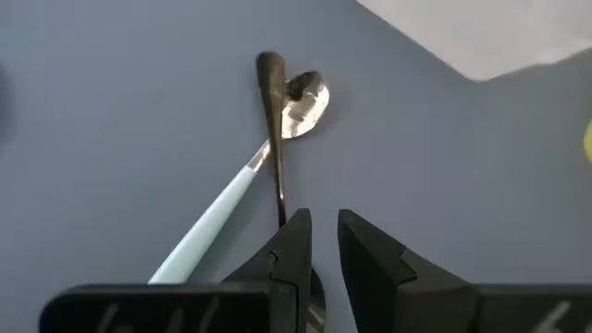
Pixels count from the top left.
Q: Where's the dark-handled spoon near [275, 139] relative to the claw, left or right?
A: Confirmed: left.
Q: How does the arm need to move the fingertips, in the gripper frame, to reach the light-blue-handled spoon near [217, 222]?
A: It's 56 mm to the left, 30 mm down and 52 mm forward.
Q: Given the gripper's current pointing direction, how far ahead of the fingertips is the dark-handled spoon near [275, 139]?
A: Close to 77 mm.
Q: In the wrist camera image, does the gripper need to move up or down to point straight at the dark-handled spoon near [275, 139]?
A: That's a move up.
